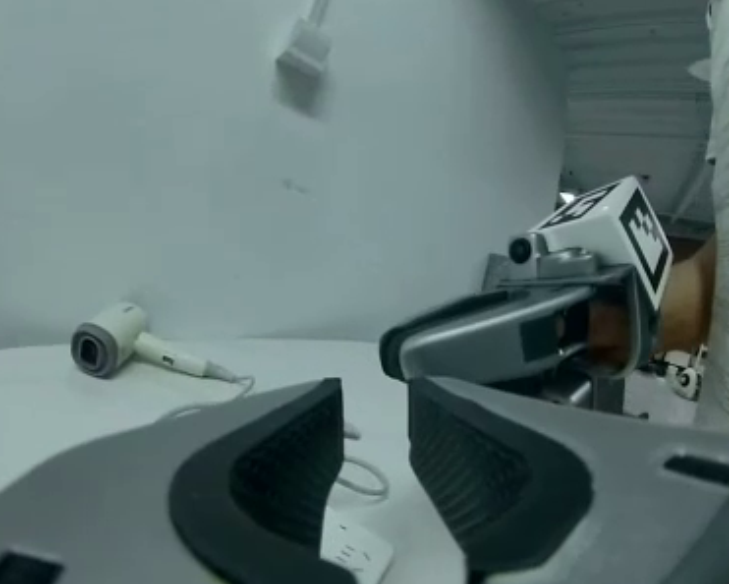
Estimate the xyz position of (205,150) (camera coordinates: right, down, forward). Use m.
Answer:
(-0.263, -0.222, 0.417)

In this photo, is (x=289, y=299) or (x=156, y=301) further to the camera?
(x=289, y=299)

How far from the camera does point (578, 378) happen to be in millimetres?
152

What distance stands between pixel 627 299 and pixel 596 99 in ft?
9.660

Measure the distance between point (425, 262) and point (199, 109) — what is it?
0.718 m

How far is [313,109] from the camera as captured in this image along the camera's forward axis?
511 mm

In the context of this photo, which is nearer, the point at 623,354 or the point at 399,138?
the point at 623,354

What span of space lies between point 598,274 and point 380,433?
33.7cm

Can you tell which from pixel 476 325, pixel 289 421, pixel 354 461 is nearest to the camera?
pixel 289 421

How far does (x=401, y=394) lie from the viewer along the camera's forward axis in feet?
1.653

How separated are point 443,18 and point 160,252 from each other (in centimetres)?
97.2

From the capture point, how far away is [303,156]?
0.534m

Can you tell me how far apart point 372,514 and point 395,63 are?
2.778 ft

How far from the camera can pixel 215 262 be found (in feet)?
1.608

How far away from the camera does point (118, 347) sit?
0.330m

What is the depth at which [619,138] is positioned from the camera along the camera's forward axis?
218.5 cm

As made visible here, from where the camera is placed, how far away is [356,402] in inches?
17.91

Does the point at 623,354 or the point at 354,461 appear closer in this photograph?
the point at 623,354

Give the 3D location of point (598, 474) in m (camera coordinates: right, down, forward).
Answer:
(0.047, 0.040, 0.048)

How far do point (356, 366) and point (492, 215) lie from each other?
91.7cm

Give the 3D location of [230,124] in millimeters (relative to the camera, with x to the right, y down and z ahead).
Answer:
(-230, -274, 427)

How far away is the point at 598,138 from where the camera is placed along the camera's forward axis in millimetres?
2359

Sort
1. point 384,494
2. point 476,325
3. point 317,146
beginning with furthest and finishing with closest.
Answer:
1. point 317,146
2. point 384,494
3. point 476,325
